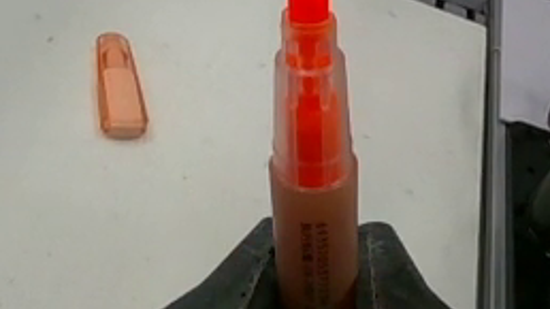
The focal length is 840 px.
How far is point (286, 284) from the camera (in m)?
0.113
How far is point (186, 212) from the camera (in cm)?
47.6
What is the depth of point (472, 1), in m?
0.771
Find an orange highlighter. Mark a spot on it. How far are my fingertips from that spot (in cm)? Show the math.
Where the fingertips would meet: at (324, 240), depth ~ 14.9 cm
Orange highlighter: at (312, 150), depth ~ 9.9 cm
Ahead = object depth - fingertip depth = 9.9 - 14.9 = -5.0 cm
Right of the fingertips ~ 0.0 cm
Down from the fingertips ~ -1.6 cm
Straight-line distance = sqrt(ahead**2 + right**2 + down**2) = sqrt((-5.0)**2 + 0.0**2 + (-1.6)**2) = 5.2 cm
